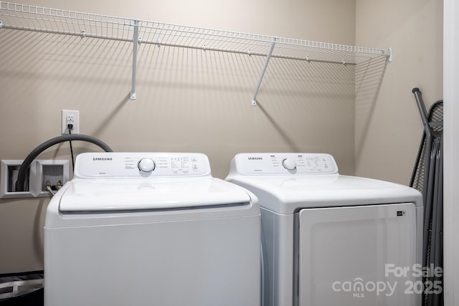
Distance between the black hose at pixel (x=49, y=145) and the washer lid at pixel (x=149, y=194) please
Roughly is fine. Spell it out. Two feet
Which is nearer to the camera, would you say: pixel (x=294, y=115) or the black hose at pixel (x=49, y=145)? The black hose at pixel (x=49, y=145)
Is it the shelf bracket at pixel (x=134, y=60) or the washer lid at pixel (x=149, y=194) that's farther from the camera? The shelf bracket
what's the real distance pixel (x=348, y=104) to the shelf bracket at pixel (x=134, y=60)
Roughly is fine. Spell it out. Four feet
Say which is nearer to the lens: pixel (x=348, y=104) or pixel (x=74, y=91). Pixel (x=74, y=91)
For the log: distance between the recessed wall box at pixel (x=49, y=175) and pixel (x=294, y=115)? Roughly is fine. Spell it out. Four feet
